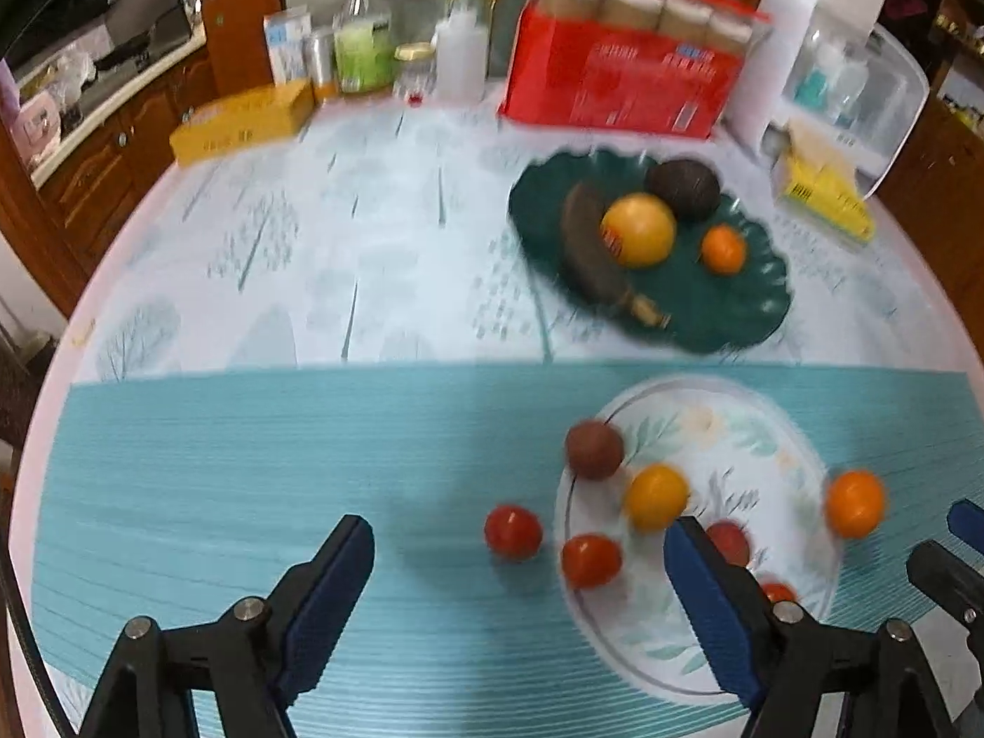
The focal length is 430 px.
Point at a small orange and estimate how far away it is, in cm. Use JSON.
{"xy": [857, 497], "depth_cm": 20.4}
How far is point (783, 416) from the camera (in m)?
0.264
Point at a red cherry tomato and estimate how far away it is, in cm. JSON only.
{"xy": [514, 532], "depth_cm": 19.1}
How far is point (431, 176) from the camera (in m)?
0.350
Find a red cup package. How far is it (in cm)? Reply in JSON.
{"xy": [619, 45], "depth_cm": 31.1}
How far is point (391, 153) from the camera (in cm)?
36.9
